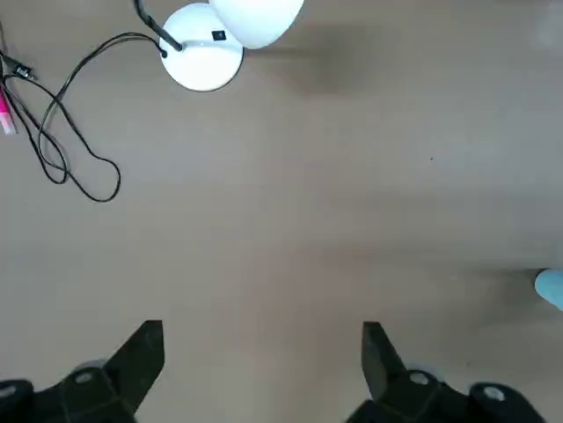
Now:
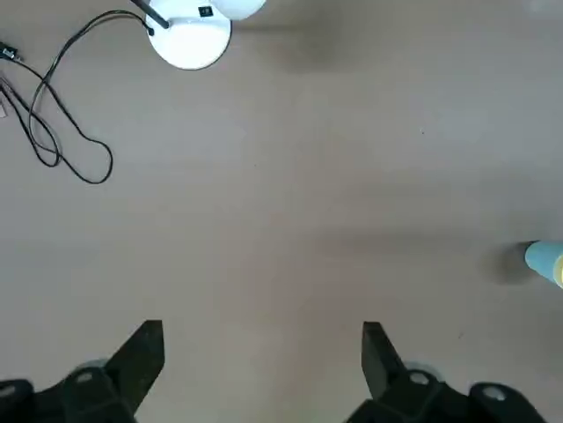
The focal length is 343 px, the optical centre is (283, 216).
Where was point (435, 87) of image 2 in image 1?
[444, 113]
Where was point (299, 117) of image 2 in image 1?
[308, 140]
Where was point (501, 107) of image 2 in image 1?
[509, 133]
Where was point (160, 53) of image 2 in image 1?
[172, 75]
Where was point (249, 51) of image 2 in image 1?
[260, 74]
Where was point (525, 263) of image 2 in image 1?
[535, 291]
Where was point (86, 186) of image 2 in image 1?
[93, 203]
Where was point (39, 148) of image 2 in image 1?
[47, 165]
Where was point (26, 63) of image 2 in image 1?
[40, 82]
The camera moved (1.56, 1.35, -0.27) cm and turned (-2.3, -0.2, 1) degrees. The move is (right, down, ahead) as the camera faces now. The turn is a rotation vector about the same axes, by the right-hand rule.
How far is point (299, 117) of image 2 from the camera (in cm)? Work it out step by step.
In image 1: (308, 140)
Lens distortion: small
Without the rotation = (308, 140) rotated by (2.3, 0.2, -1) degrees = (308, 125)
Parallax in x = 308 - 299 = 9 px, too small to triangulate
Depth by eye ≈ 59.3 cm
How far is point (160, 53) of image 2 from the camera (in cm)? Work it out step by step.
In image 1: (172, 75)
Lens distortion: small
Without the rotation = (172, 75) rotated by (2.3, 0.2, -1) degrees = (169, 61)
Parallax in x = 169 - 160 = 9 px, too small to triangulate
Depth by eye ≈ 56.6 cm
